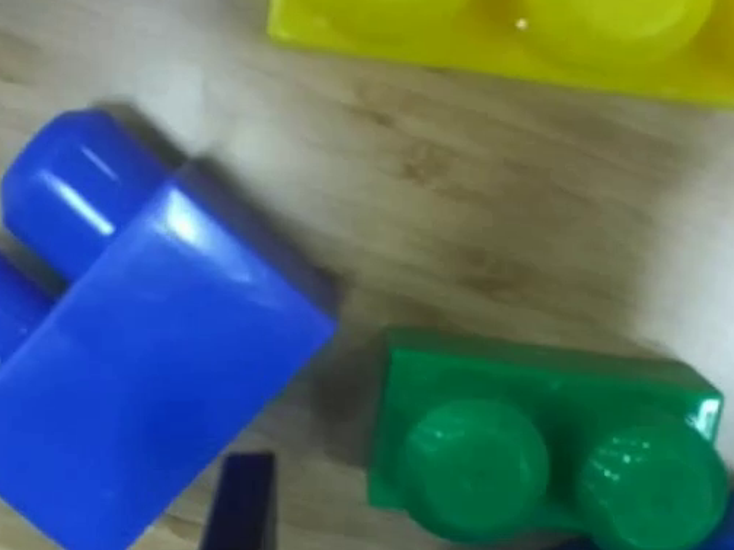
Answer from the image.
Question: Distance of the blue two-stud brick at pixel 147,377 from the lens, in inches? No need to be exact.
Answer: 7 in.

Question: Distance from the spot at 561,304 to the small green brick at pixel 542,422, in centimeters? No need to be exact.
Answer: 3 cm.

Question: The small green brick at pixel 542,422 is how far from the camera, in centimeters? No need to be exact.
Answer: 19 cm.

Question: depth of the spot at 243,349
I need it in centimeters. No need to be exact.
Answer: 18 cm.

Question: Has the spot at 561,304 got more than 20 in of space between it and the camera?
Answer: No.

